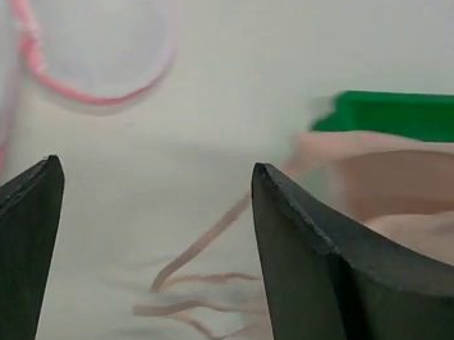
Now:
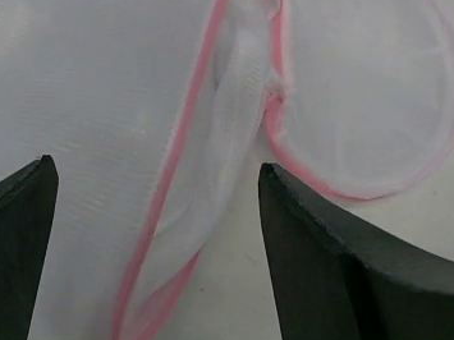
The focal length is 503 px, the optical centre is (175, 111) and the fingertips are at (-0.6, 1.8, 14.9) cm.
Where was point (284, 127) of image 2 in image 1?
[43, 62]
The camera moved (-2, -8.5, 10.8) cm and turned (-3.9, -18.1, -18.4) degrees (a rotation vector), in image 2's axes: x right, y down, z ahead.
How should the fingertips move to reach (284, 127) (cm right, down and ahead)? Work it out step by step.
Match in image 1: (43, 62)
Lens distortion: small
With the camera's turn undone = (43, 62) rotated by (3.9, 18.1, 18.4) degrees = (229, 16)
Disparity in y = 16 - 127 = -111 px
Pixels from centre = 16 - 111 = -95 px
Depth = (focal length × move down - pixels from centre × move ahead) / disparity = (503 × (-8.5) - (-95) × 10.8) / (-111) = (-4275.5 - (-1026)) / (-111) = -3249.5 / (-111) = 29.3 cm
Right of the camera = (x - centre x) × depth / focal length = (284 - 175) × 29.3 / 503 = 6.3 cm
Down from the camera = (y - centre y) × depth / focal length = (127 - 111) × 29.3 / 503 = 0.9 cm
From the fingertips = (right, down, depth) - fingertips = (6.3, 0.9, 29.3) - (-0.6, 1.8, 14.9) = (6.9, -0.9, 14.4) cm
If I closed now, would that point be between the fingertips? no
